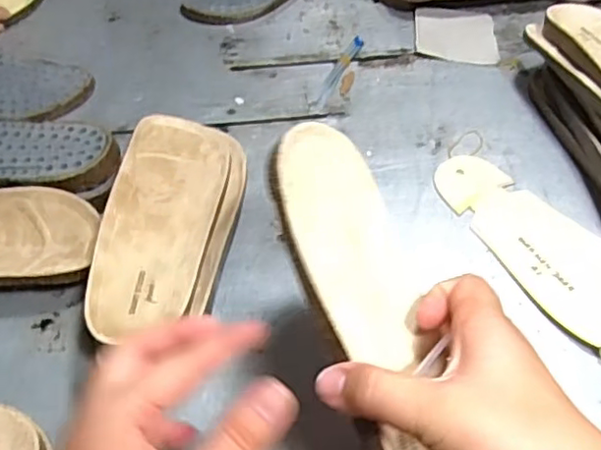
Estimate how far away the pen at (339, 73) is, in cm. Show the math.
Edge pixels: (361, 37), (314, 107)
True size across the view ~ 9.8 cm
Apparent size = sqrt((361 - 314)**2 + (107 - 37)**2) = 84 px
Focal length ~ 620 px
Distance from the camera = focal length * true size / apparent size = 620 * 9.8 / 84 = 72.3 cm
